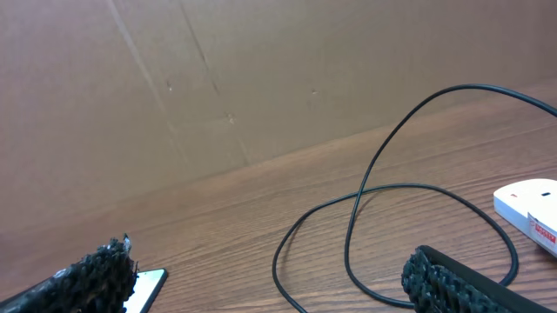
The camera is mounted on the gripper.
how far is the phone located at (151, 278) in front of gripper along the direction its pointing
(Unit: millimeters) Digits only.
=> 219
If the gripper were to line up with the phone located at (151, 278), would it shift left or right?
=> left
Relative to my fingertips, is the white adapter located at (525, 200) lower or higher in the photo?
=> Higher
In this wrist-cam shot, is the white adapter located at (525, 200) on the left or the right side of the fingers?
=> right
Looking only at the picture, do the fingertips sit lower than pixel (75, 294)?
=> No
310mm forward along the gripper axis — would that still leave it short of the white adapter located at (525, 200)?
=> No
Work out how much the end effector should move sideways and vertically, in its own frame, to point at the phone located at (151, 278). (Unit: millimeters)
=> left: 180, down: 257
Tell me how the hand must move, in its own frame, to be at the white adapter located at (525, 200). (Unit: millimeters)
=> right: 247, down: 86, forward: 165
